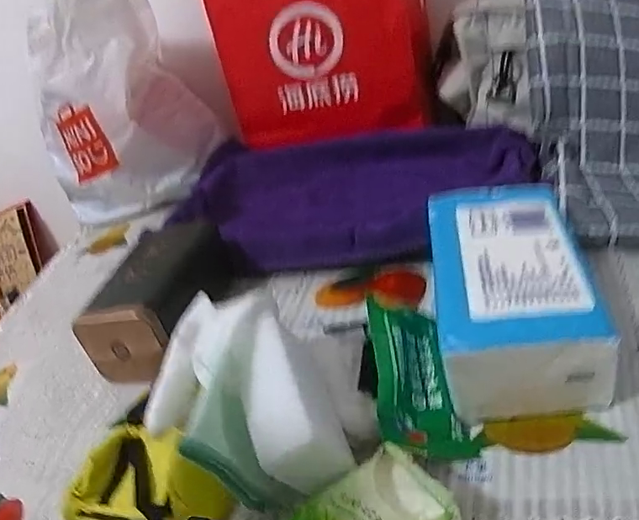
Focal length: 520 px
farther one between the surface at (497, 302) and the surface at (24, 292)	The surface at (24, 292)
farther one between the surface at (230, 395) and the surface at (96, 423)	The surface at (96, 423)
farther one between the surface at (196, 180) and the surface at (521, 325)	The surface at (196, 180)
the surface at (111, 501) distance from viewpoint	10 inches
distance the surface at (230, 395) to the surface at (24, 292)	20 inches
the surface at (111, 501) ↔ the surface at (196, 180) distance	17 inches
spatial distance the surface at (521, 325) to the surface at (96, 423)	12 inches
